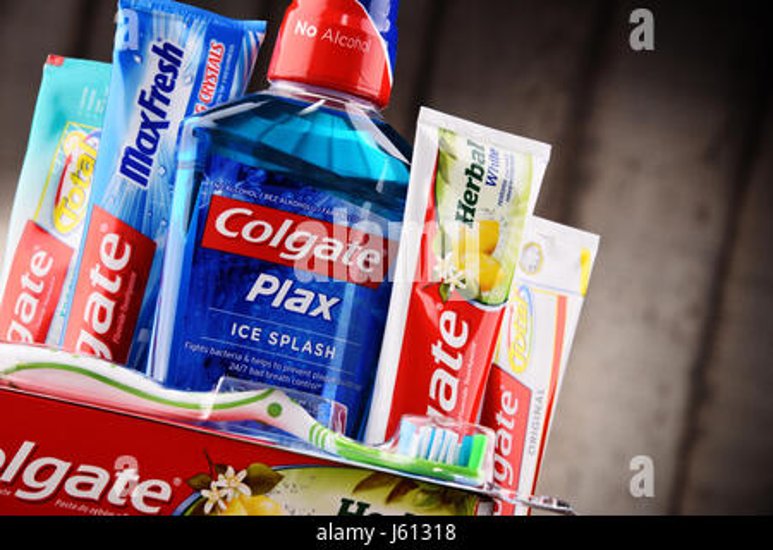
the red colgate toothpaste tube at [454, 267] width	4.7 cm
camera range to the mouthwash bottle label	53.5 cm
